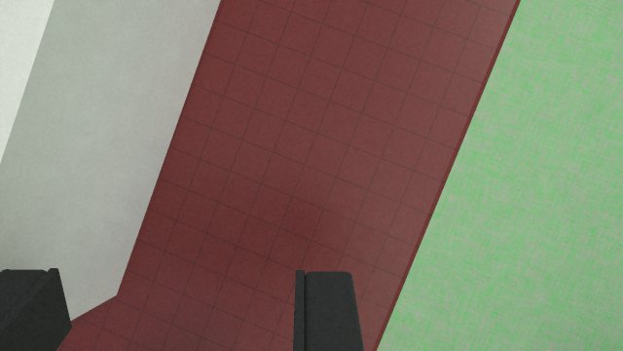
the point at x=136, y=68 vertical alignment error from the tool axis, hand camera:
up by 4.8 centimeters
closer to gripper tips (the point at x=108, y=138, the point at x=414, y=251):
the point at x=108, y=138
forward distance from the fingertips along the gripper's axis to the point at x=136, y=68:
4.5 centimeters
